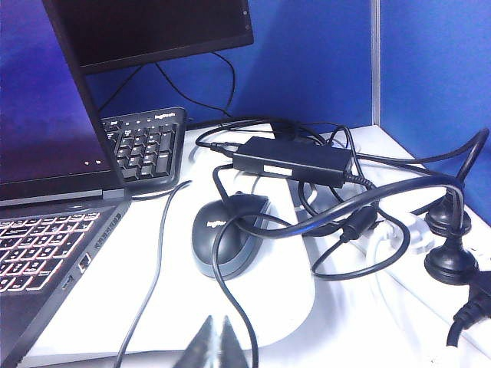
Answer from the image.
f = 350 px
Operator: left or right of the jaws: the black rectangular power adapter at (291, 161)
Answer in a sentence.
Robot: The answer is right.
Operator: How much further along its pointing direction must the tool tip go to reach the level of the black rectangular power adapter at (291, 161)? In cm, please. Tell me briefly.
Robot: Roughly 29 cm ahead of the tips.
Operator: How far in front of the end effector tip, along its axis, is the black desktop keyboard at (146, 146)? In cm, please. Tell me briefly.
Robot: 36 cm forward.
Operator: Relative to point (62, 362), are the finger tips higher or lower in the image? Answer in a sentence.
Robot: In the image, the finger tips appear higher than point (62, 362).
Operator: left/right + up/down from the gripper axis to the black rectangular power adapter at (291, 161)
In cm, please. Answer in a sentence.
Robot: Aligning the claw with the black rectangular power adapter at (291, 161) in the end effector's frame takes 5 cm right and 11 cm down.
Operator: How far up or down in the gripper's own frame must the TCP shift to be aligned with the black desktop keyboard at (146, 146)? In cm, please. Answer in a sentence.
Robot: The up/down move of the end effector in its own frame that lines it up with the black desktop keyboard at (146, 146) is 12 cm down.
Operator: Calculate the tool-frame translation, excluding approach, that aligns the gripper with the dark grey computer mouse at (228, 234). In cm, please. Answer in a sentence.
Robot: To line the gripper up with the dark grey computer mouse at (228, 234) in its own frame, it should move 1 cm left and 9 cm down.
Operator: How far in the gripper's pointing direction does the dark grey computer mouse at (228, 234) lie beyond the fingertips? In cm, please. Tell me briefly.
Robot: Around 15 cm forward.
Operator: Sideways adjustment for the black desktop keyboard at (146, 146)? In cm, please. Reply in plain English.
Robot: 14 cm left to line up with the black desktop keyboard at (146, 146).
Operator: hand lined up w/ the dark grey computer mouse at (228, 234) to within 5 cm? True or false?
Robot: false
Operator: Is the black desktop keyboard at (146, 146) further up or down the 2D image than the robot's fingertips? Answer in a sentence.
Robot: In the 2D image, the black desktop keyboard at (146, 146) appears further up.
